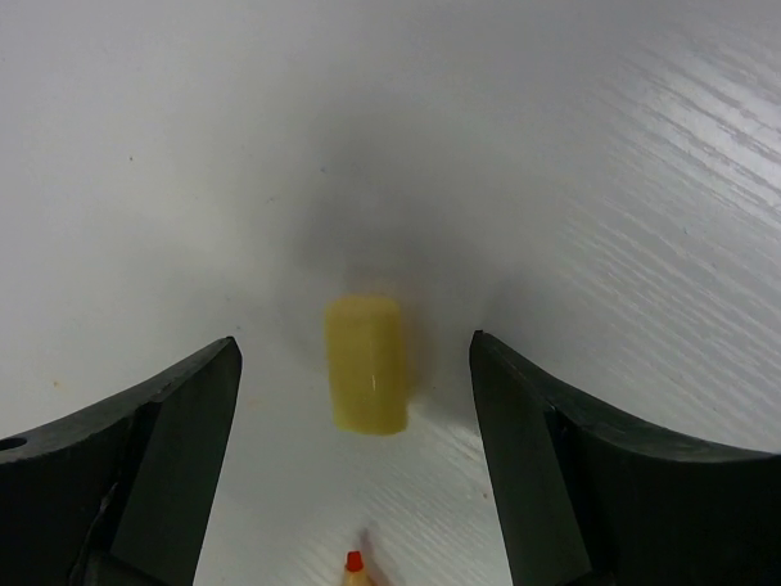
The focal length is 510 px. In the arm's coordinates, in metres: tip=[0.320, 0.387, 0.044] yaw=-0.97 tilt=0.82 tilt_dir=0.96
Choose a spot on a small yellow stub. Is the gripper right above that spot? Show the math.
Small yellow stub: at (366, 381)
Spot straight below the gripper: (361, 342)
Offset right in the image ≈ 0.001 m
Offset up in the image ≈ -0.013 m
Image right, in the arm's axes = (cos(yaw), sin(yaw)) = (cos(-0.97), sin(-0.97)) = (0.565, -0.825)
Image up, in the arm's axes = (-sin(yaw), cos(yaw)) = (0.825, 0.565)
Move = offset right * image right + offset up * image up = 0.001 * (0.565, -0.825) + (-0.013) * (0.825, 0.565) = (-0.010, -0.008) m
Goal = tip + move = (0.320, 0.387) + (-0.010, -0.008) = (0.310, 0.379) m
Distance to move = sqrt((-0.010)^2 + (-0.008)^2) = 0.013 m
Lined up (within 0.02 m)? 0.013 < 0.02, so yes
